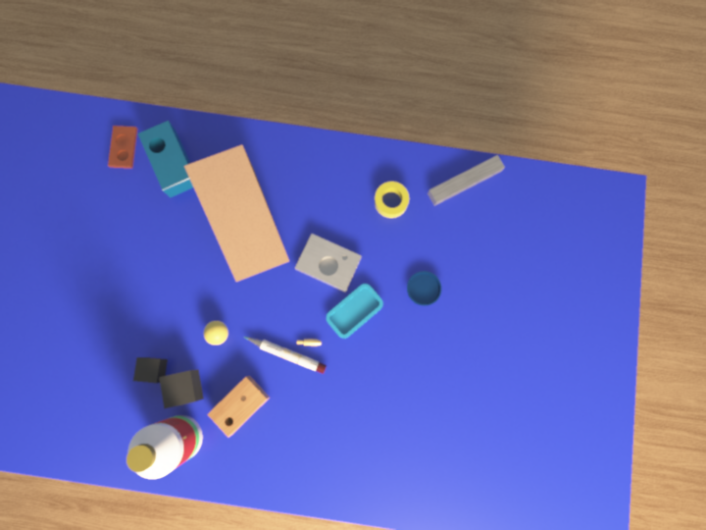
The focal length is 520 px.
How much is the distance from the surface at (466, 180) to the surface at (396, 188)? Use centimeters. 10.9 centimetres
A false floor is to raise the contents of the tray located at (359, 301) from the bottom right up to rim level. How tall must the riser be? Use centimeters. 0.8 centimetres
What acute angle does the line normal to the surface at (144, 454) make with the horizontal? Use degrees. 89 deg
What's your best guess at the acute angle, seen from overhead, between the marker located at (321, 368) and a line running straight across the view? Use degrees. 22 deg
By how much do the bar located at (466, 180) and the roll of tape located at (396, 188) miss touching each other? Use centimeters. 3.3 centimetres
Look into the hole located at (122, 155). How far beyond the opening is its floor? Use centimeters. 0.4 centimetres
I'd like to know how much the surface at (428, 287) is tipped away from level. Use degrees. 0 deg
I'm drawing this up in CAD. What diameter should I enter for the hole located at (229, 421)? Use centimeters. 1.2 centimetres
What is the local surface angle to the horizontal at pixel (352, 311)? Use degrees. 0 deg
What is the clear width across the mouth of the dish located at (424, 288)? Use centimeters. 4.8 centimetres
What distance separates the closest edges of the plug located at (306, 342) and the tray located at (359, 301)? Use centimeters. 2.5 centimetres
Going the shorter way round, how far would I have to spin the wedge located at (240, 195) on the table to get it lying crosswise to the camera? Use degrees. 68 deg
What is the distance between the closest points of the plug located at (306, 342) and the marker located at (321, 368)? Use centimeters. 1.3 centimetres
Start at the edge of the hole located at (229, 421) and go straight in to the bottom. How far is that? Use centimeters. 2.1 centimetres
